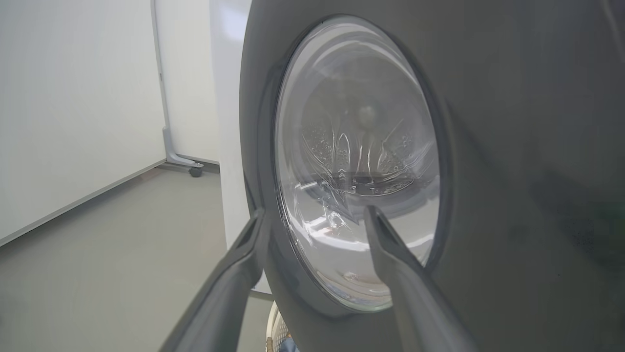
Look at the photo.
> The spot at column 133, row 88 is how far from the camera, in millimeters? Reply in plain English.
The camera depth at the spot at column 133, row 88 is 901 millimetres.
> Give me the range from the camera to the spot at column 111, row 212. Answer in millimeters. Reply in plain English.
The distance between the lens and the spot at column 111, row 212 is 769 millimetres.
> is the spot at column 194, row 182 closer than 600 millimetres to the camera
No
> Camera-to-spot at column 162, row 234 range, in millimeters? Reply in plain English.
In camera coordinates, the spot at column 162, row 234 has a depth of 731 millimetres.
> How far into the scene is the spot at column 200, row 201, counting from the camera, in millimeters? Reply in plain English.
The distance between the lens and the spot at column 200, row 201 is 919 millimetres.
